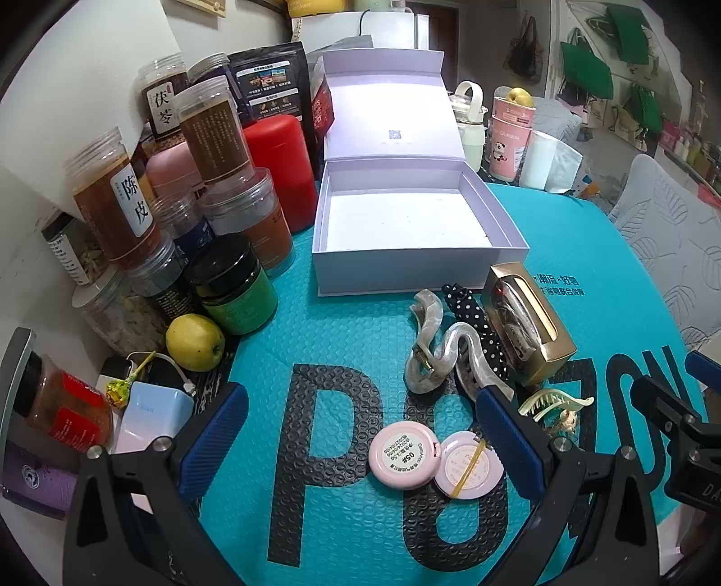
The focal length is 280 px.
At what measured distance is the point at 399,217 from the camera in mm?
367

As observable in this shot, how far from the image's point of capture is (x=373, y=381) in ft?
0.740

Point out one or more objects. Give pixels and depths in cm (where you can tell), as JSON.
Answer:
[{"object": "charger", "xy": [153, 409], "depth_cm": 17.8}, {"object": "yellow-green apple", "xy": [194, 342], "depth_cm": 20.8}, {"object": "gold window box", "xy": [527, 315]}, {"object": "open lavender gift box", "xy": [405, 226], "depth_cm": 35.4}, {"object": "lollipop", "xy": [118, 389]}, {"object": "polka-dot clip", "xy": [477, 320], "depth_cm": 21.7}]

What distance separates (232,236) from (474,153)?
448mm

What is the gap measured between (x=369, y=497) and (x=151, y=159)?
40.2 centimetres

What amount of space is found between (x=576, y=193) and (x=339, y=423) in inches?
28.88

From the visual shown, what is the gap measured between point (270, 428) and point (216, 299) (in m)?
0.120

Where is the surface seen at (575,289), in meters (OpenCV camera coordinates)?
(0.279, -0.020, 0.278)

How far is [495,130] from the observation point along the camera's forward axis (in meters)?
0.420

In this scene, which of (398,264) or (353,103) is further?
(353,103)

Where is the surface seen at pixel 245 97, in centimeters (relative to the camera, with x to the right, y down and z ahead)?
(-14.9, -27.1, 26.3)

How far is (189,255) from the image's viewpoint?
248 mm

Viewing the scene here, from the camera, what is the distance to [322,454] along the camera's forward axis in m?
0.186

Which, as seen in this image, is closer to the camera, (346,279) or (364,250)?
(364,250)

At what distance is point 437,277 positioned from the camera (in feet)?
0.888

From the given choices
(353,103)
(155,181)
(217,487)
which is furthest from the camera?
(353,103)

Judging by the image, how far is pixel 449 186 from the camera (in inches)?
16.23

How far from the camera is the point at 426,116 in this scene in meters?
0.377
